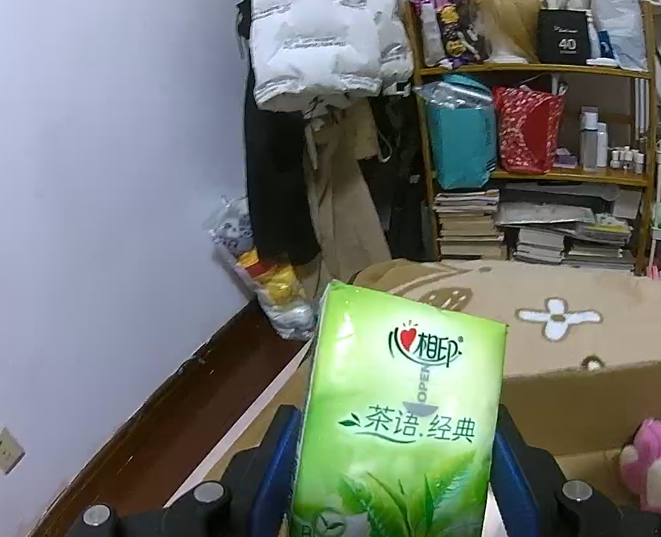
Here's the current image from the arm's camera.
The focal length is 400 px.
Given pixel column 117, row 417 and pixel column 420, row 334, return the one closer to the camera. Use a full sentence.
For pixel column 117, row 417 versus pixel column 420, row 334, closer to the camera is pixel column 420, row 334.
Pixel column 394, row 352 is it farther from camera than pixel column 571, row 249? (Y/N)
N
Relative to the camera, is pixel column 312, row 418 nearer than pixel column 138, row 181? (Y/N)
Y
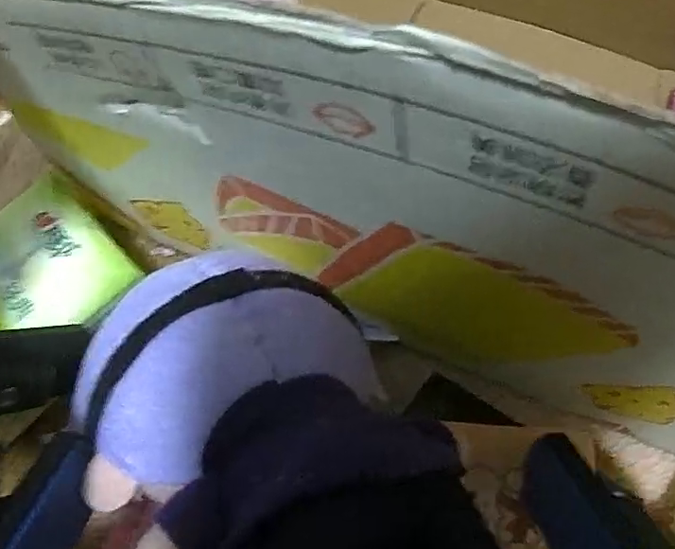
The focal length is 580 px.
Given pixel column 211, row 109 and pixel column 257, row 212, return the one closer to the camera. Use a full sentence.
For pixel column 211, row 109 versus pixel column 257, row 212, closer to the camera is pixel column 211, row 109.
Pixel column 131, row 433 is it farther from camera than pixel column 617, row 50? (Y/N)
N
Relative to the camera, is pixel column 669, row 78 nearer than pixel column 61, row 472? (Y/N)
N
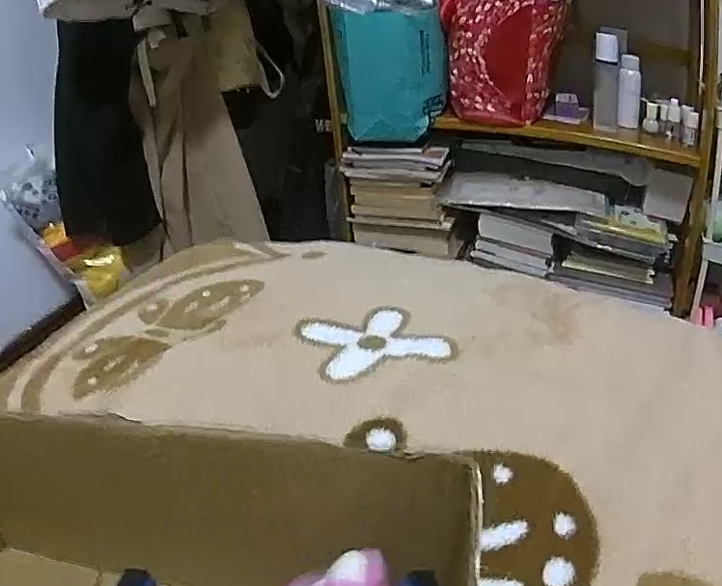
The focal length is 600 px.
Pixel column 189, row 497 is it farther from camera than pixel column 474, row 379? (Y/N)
N
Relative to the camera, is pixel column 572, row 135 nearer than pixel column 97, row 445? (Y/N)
N
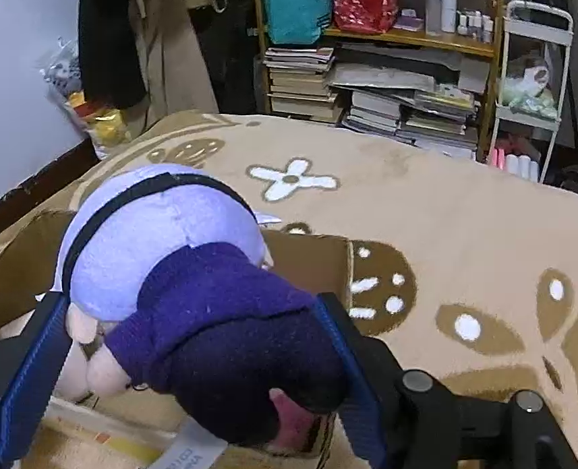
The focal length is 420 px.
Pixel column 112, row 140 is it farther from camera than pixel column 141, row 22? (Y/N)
Y
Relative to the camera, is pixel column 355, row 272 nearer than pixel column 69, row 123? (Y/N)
Y
